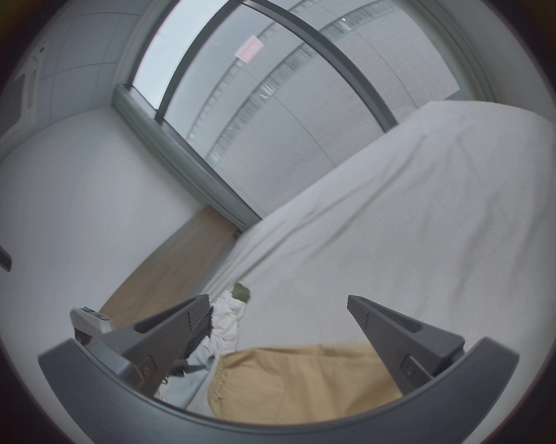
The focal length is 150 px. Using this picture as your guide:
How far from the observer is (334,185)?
28.97 inches

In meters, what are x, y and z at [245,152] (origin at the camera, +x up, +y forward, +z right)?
(0.605, 1.201, -0.272)

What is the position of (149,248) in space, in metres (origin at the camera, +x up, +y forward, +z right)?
(-0.191, 0.918, -0.970)

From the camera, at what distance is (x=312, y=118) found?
0.94m

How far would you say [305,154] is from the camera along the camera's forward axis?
42.81 inches

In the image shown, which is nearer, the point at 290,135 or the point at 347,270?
the point at 347,270

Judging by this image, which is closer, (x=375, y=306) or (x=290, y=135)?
(x=375, y=306)

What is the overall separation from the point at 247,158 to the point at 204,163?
1.511ft

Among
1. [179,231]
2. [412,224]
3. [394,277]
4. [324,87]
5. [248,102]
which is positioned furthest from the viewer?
[179,231]

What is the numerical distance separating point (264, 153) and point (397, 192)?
1.05m

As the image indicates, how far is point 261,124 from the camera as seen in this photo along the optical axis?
1045mm

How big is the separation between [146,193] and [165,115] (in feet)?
2.88

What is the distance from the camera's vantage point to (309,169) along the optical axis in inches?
44.79

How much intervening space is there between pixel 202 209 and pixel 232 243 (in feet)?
1.47

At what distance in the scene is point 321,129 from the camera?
0.96m

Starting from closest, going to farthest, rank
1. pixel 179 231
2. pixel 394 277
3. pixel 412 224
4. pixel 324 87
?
pixel 394 277 < pixel 412 224 < pixel 324 87 < pixel 179 231

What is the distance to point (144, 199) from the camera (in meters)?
1.03

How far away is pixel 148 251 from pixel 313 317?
47.74 inches

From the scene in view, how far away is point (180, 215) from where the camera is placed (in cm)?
123.7

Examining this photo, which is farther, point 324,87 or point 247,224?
point 247,224

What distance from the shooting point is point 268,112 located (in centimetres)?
98.1

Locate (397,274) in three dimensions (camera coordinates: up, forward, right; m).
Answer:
(-0.092, 0.218, 0.216)

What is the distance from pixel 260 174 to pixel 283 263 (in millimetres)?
945
